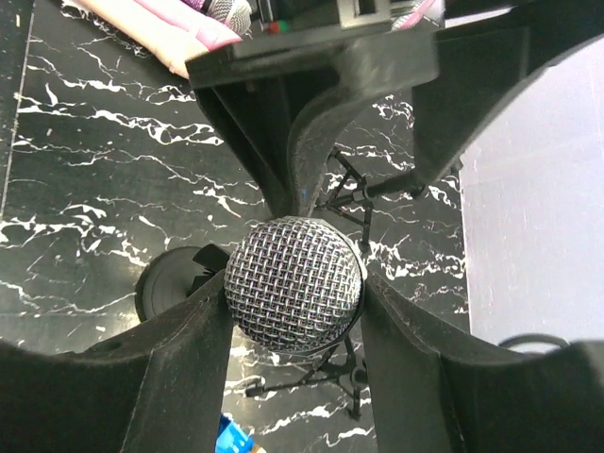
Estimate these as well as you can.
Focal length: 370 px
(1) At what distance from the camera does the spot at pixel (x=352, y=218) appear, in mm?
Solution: Relative to the camera, the spot at pixel (x=352, y=218) sits at a depth of 562 millimeters.
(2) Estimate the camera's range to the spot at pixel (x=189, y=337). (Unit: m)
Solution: The estimated depth of the spot at pixel (x=189, y=337) from the camera is 0.087 meters.
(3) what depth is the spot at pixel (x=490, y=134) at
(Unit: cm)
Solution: In camera coordinates, the spot at pixel (x=490, y=134) has a depth of 69.9 centimeters.
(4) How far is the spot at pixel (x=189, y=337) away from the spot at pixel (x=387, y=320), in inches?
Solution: A string stretched from the spot at pixel (x=189, y=337) to the spot at pixel (x=387, y=320) would measure 2.1 inches.
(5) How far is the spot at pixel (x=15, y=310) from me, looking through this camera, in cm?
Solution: From where the picture was taken, the spot at pixel (x=15, y=310) is about 32.9 centimeters away.
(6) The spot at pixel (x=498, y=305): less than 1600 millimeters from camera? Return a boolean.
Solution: True
